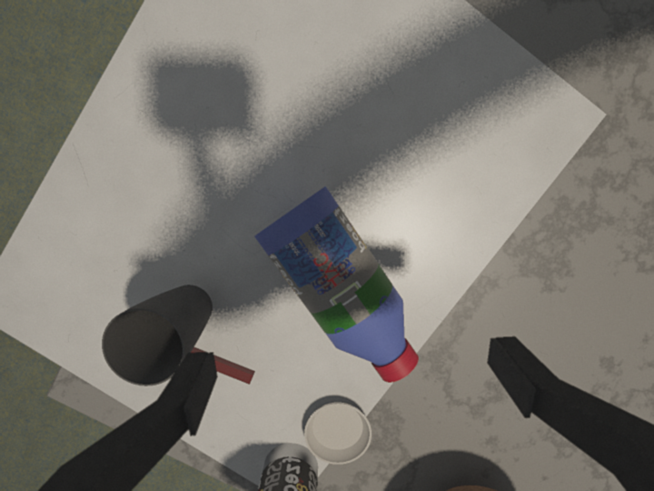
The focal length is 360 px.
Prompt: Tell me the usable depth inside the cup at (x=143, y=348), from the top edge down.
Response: around 67 mm

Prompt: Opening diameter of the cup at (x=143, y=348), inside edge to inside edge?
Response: around 44 mm

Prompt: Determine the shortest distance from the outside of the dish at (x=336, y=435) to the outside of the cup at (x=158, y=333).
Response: around 104 mm

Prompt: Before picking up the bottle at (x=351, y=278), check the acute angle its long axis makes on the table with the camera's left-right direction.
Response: around 55 deg

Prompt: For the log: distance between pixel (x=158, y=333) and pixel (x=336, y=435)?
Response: around 158 mm

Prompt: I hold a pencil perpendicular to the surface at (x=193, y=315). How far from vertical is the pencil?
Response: around 85 deg

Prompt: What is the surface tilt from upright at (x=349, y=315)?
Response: around 83 deg

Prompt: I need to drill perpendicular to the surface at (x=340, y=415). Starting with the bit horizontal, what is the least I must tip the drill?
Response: around 90 deg

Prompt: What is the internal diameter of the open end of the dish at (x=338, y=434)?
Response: around 49 mm

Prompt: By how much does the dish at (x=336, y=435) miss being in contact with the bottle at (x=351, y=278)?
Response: around 41 mm

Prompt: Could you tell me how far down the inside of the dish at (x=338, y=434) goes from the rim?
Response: around 9 mm

